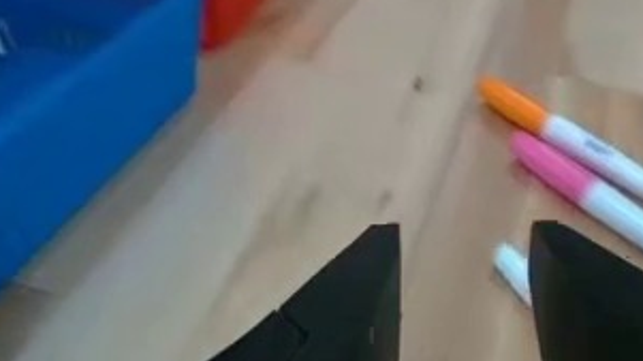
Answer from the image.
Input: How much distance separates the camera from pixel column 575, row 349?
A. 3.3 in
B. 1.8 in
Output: A
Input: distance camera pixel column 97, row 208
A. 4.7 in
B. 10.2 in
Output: B
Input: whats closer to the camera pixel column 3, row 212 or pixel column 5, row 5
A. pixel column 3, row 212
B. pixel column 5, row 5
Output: A
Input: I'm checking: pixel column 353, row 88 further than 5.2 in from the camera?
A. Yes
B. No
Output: A
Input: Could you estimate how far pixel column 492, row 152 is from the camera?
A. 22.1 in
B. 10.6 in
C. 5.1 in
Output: B
